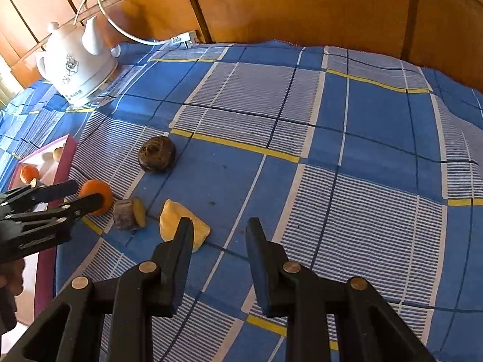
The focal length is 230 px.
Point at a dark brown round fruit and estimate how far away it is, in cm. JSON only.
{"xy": [157, 153], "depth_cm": 24.5}
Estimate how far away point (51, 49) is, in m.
0.327
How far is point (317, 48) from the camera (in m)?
0.314
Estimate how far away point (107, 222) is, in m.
0.237
